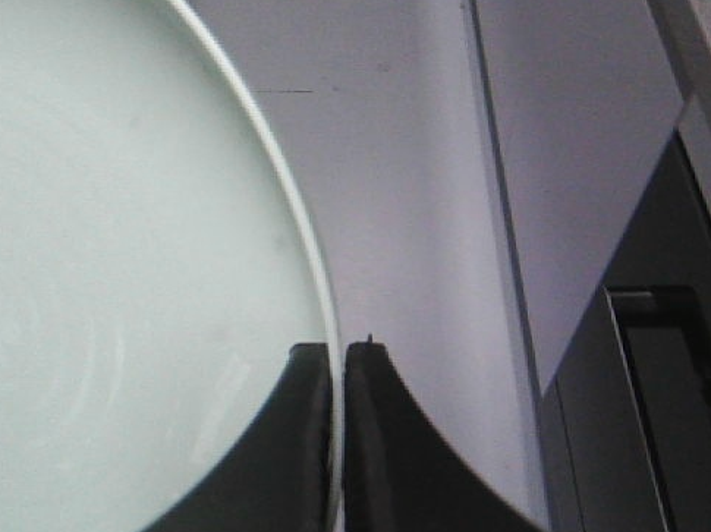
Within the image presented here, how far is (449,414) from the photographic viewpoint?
1204 millimetres

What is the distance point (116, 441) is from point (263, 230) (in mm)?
57

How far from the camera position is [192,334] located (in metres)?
0.15

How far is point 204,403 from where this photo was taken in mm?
152

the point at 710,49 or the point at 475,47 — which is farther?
the point at 475,47

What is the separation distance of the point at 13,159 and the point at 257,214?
2.10 inches

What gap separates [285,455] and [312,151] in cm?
144.5

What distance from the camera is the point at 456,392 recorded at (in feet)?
4.01

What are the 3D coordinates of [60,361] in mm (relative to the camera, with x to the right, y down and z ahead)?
(-63, 20, 157)

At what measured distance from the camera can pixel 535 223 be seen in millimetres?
1136

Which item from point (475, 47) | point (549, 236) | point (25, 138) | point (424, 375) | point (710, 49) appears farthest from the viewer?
point (475, 47)

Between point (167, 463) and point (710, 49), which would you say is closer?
point (167, 463)

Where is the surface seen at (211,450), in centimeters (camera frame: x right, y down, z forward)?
(-3.0, 3.8, 15.2)

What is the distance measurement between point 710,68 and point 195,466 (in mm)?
517

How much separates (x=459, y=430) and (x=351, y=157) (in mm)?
600

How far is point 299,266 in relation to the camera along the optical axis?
14.2 centimetres

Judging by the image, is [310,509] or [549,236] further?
[549,236]

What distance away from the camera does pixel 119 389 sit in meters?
0.15

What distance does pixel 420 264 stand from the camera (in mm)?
1351

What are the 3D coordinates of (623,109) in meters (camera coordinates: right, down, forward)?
(0.272, -0.160, 0.733)

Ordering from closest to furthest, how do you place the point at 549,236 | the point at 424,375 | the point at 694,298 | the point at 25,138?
the point at 25,138, the point at 694,298, the point at 549,236, the point at 424,375

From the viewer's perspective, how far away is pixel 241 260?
0.15 m

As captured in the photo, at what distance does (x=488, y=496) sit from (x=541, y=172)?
104.8 centimetres
